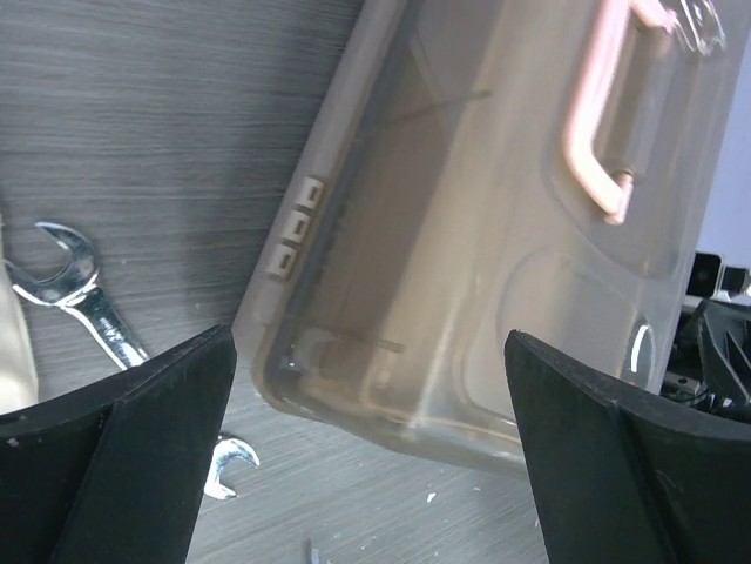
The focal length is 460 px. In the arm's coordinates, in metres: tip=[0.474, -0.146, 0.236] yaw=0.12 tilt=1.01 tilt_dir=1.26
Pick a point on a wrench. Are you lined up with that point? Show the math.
Wrench: pixel (82, 300)
Going straight down, the gripper lands at: (204, 305)
Error right in the image: about -0.075 m
Error up in the image: about 0.005 m
Image right, in the arm's axes = (cos(yaw), sin(yaw)) = (cos(0.12), sin(0.12)) = (0.993, 0.120)
Image up, in the arm's axes = (-sin(yaw), cos(yaw)) = (-0.120, 0.993)
Move = error right * image right + error up * image up = -0.075 * (0.993, 0.120) + 0.005 * (-0.120, 0.993) = (-0.075, -0.004) m
New position = tip + move = (0.474, -0.146) + (-0.075, -0.004) = (0.399, -0.150) m
Distance to move = sqrt((-0.075)^2 + (-0.004)^2) = 0.075 m
Lined up (within 0.02 m)? 0.075 >= 0.02, so no
